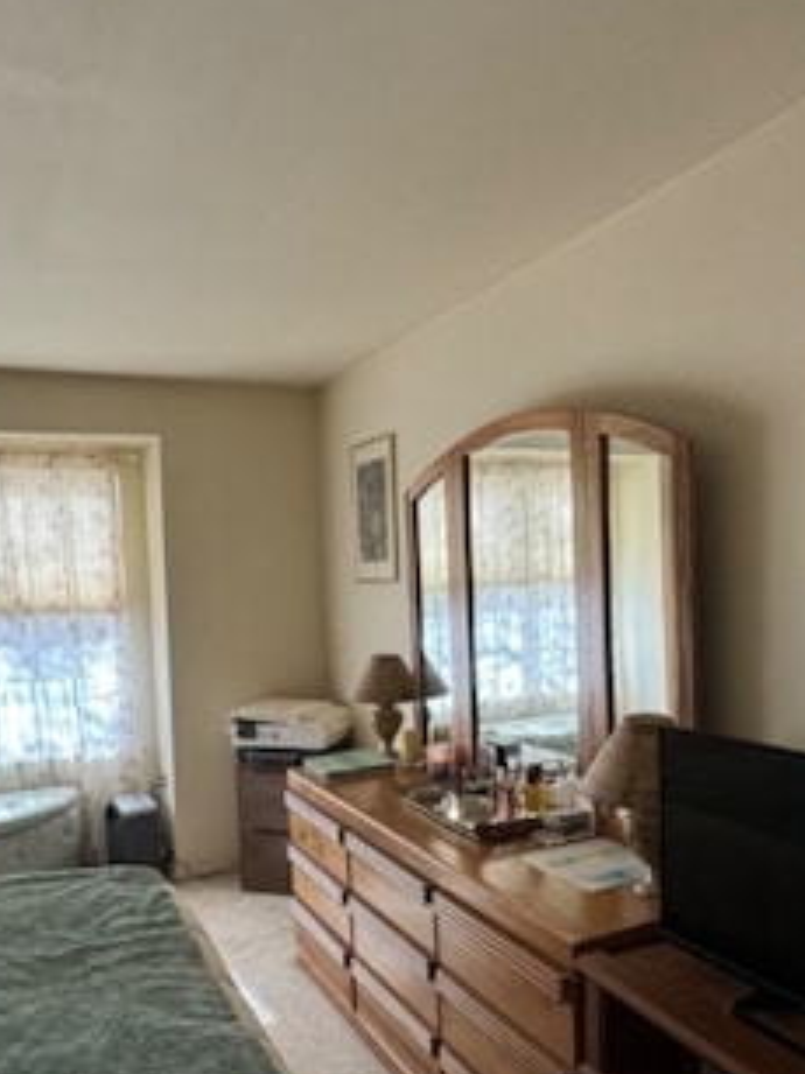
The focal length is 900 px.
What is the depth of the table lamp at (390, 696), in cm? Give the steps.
Endpoints: (410, 667), (376, 738)
Actual size ≈ 29.9 cm
Size in the image = sqrt((410 - 376)^2 + (738 - 667)^2) = 79 px
Depth = focal length * actual size / size in the image = 900 * 29.9 / 79 = 340.6 cm
